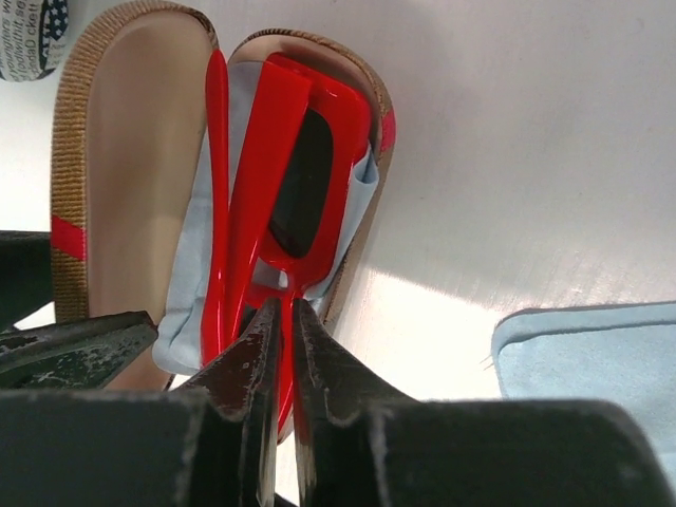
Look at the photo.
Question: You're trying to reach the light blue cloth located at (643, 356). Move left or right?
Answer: Right

